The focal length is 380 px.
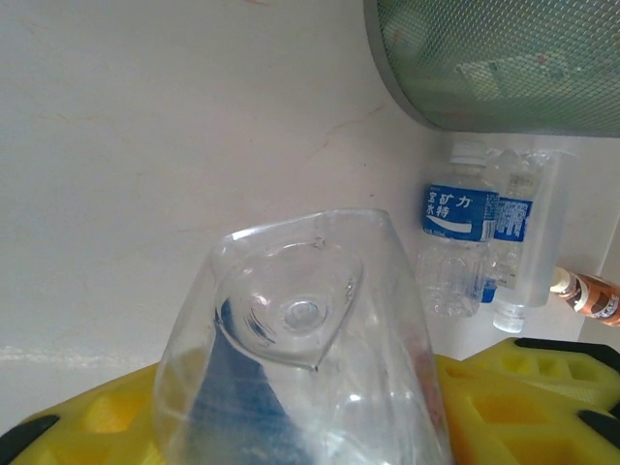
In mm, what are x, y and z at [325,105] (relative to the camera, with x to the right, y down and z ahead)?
(12, -101, 303)

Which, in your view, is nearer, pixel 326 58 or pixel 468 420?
pixel 468 420

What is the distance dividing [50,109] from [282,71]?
151 millimetres

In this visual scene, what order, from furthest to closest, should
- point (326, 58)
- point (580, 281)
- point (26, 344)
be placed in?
point (580, 281)
point (326, 58)
point (26, 344)

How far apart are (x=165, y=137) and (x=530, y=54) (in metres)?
0.224

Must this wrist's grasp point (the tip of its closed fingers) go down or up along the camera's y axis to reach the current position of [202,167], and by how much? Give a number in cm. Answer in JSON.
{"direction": "up", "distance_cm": 8.0}

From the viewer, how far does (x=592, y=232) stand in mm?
560

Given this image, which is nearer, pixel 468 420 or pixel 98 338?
pixel 468 420

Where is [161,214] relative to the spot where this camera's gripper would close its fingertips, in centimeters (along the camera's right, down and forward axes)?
(-10.3, -4.7, 16.4)

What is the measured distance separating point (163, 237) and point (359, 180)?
168 mm

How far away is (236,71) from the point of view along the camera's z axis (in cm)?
26.4

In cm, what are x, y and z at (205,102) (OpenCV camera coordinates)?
(-7.1, -8.8, 25.8)

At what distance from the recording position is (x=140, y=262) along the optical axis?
0.257 m

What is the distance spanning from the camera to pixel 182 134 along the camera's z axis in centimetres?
25.5

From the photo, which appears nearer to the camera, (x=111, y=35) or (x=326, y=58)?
(x=111, y=35)

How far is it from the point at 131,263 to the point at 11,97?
115 millimetres

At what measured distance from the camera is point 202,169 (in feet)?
0.872

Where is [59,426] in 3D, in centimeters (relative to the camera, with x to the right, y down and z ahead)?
(-4.1, 3.2, 6.1)

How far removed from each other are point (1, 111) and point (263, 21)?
0.560 ft

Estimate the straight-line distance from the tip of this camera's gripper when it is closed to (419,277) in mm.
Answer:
319

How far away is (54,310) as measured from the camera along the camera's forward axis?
0.237m

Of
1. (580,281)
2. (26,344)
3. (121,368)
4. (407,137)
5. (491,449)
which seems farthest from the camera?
(580,281)

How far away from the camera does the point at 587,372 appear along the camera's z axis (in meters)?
0.141

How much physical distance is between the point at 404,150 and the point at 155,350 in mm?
267

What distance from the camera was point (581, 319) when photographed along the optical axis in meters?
0.593

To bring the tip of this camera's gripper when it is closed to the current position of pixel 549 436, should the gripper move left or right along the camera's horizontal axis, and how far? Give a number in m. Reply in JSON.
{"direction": "right", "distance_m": 0.035}

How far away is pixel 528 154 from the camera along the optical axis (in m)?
0.393
